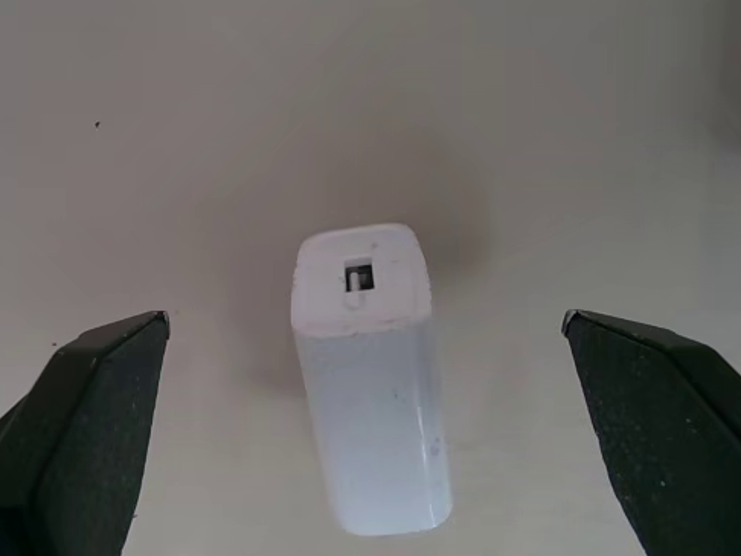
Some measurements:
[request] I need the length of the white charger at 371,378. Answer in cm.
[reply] 5.5
